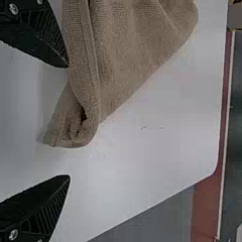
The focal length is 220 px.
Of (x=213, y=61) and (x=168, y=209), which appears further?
(x=168, y=209)

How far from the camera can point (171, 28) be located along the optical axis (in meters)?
0.330

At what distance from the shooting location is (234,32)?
2742 mm

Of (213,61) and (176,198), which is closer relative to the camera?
(213,61)

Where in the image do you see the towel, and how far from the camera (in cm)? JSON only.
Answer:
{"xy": [72, 125], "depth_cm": 24.4}

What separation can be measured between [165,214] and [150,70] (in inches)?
69.79

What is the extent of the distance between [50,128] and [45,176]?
2.00 inches

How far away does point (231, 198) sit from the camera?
3.183 metres

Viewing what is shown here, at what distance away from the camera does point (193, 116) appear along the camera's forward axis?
45.4 centimetres

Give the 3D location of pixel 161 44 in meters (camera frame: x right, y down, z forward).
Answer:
(0.064, -0.120, 0.333)

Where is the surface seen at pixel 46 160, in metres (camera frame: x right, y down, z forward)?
(-0.077, 0.042, 0.242)

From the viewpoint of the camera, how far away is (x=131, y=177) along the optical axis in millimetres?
333

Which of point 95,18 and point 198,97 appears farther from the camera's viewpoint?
point 198,97

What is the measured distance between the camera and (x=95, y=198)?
28.9cm

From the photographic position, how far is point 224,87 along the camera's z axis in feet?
8.732

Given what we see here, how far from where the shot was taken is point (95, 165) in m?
0.285

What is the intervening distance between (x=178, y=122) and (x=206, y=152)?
15.5cm

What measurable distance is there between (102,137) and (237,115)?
3.380 m
